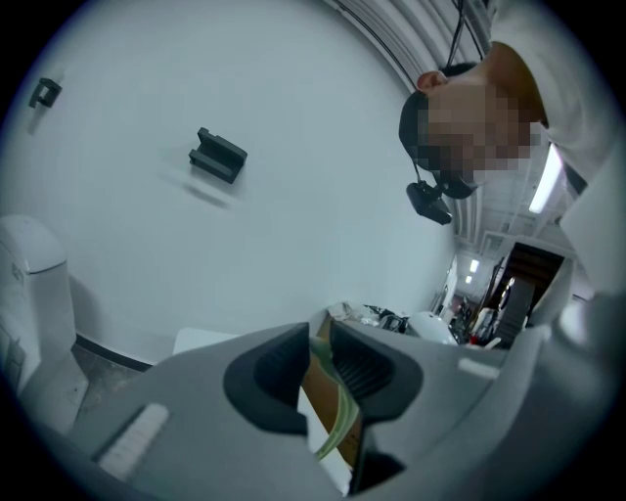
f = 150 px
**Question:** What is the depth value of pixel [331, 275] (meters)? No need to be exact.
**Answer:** About 0.80 m from the camera.

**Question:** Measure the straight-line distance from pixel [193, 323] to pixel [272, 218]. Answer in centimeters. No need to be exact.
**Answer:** Somewhere around 57 cm.

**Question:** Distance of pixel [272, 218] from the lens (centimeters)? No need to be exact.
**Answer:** Depth: 57 cm.

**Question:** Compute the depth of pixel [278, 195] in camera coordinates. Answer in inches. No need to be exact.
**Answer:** It's about 22 in away.

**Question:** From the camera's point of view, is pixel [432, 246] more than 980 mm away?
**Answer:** Yes

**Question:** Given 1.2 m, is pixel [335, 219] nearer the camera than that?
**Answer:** Yes

